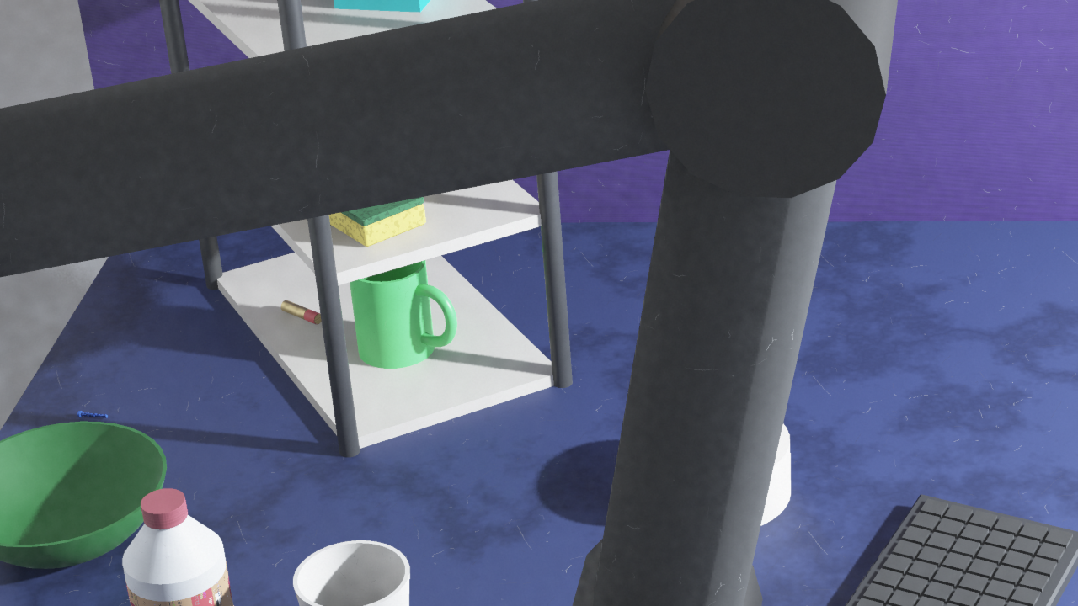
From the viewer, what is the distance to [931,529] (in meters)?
1.597

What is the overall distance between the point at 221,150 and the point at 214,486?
2.547 feet

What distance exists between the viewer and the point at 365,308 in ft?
6.031

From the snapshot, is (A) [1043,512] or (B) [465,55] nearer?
(B) [465,55]

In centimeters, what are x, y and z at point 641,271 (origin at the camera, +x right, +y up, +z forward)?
(9.4, 2.9, 200.3)

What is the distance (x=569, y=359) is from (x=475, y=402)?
0.088 meters

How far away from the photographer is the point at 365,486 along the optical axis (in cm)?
172.6

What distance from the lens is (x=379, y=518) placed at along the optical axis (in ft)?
5.530

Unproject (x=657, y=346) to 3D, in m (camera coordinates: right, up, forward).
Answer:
(0.058, -0.021, 1.072)

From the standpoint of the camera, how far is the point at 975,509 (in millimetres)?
1618

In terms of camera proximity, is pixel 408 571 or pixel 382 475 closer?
pixel 408 571

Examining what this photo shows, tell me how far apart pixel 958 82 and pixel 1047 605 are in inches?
24.54

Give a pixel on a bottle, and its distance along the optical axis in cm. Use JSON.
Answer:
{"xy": [174, 557], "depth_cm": 146.3}

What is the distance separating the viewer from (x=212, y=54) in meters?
2.062

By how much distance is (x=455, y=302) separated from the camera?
1954 millimetres

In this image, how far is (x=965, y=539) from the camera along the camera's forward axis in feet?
5.186

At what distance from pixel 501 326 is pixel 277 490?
0.282 m

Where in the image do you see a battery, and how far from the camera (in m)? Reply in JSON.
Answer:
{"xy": [301, 311], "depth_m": 1.941}
